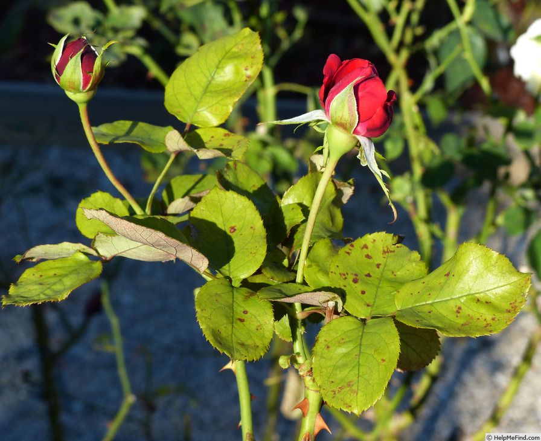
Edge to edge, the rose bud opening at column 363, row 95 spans 2.8cm.
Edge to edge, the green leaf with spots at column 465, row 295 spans 4.0cm.
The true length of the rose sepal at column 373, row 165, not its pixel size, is 4.0cm.
